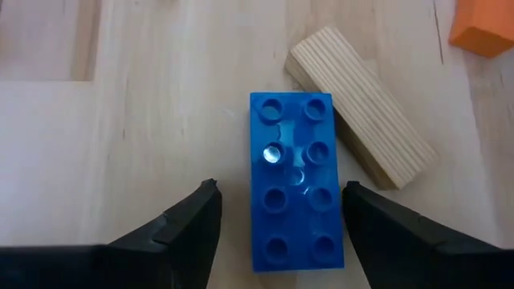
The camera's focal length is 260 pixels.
The arm's lateral step to align the jaws with the orange block at 483,29 is 0.092 metres right.
The sideways and vertical offset from the gripper's axis to the wooden block at 393,152 is 0.043 metres right and 0.018 metres up.
In the left-right direction, the long blue block at 297,221 is displaced from the claw by 0.003 metres right.
The orange block at 483,29 lies ahead of the gripper tips, along the gripper axis, by 0.033 metres.
To aim directly at the orange block at 483,29, the end effector must shift, in its own camera frame, up.
The camera depth at the long blue block at 297,221 is 0.088 metres.
